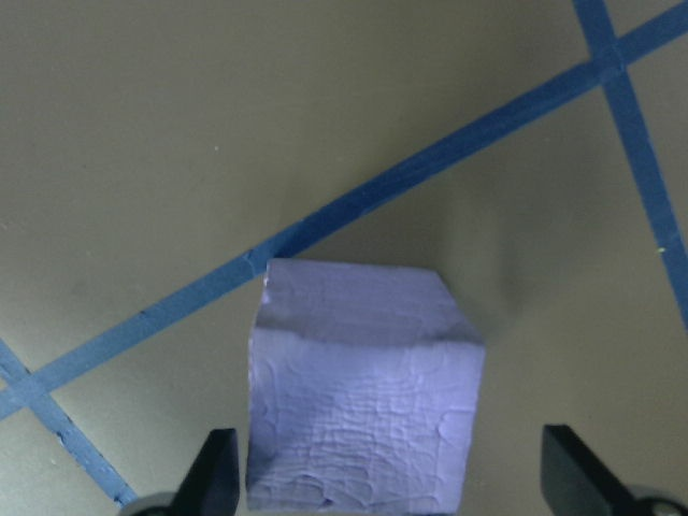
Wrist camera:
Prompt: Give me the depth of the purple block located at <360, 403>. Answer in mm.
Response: 129 millimeters

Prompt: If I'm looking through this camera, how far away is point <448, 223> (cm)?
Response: 18.1 centimeters

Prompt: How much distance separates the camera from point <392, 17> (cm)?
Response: 16.0 centimeters

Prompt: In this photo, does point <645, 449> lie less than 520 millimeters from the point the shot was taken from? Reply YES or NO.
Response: YES

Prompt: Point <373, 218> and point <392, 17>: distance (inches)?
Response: 2.6 inches

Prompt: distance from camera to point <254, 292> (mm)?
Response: 183 millimeters

